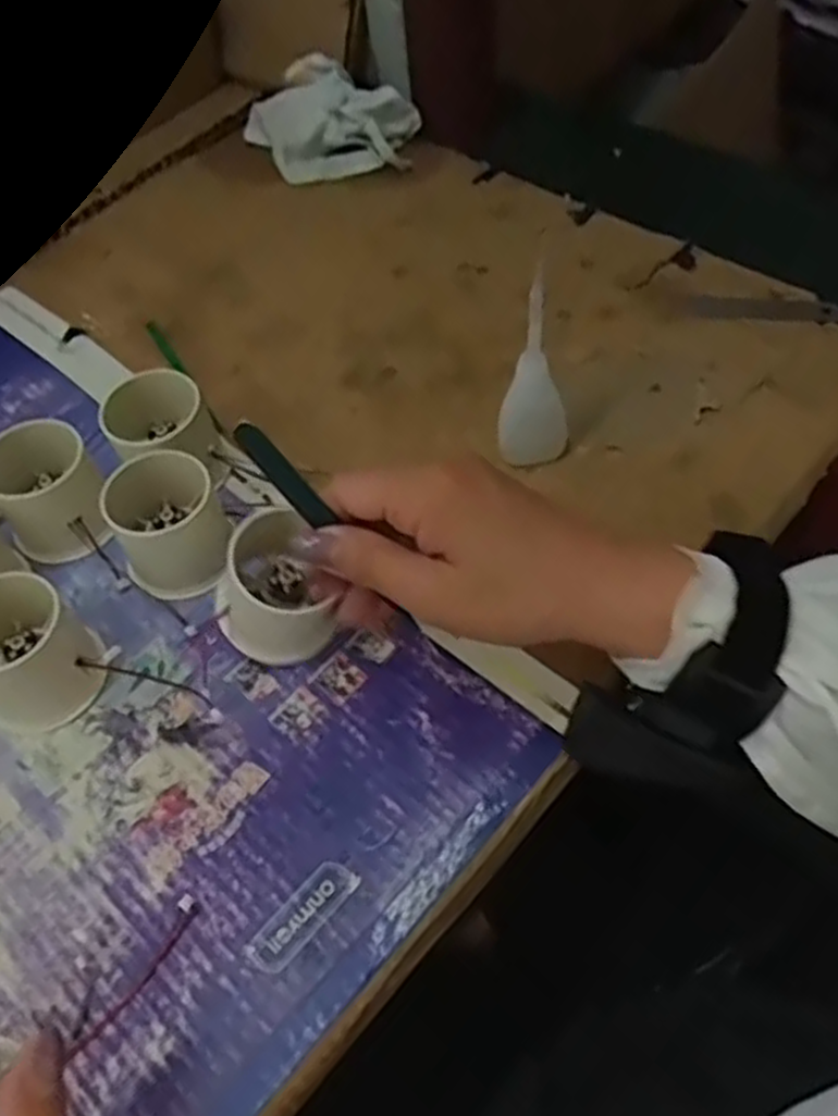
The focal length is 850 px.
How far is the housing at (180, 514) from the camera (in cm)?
41.5
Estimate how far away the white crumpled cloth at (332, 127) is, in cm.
62.2
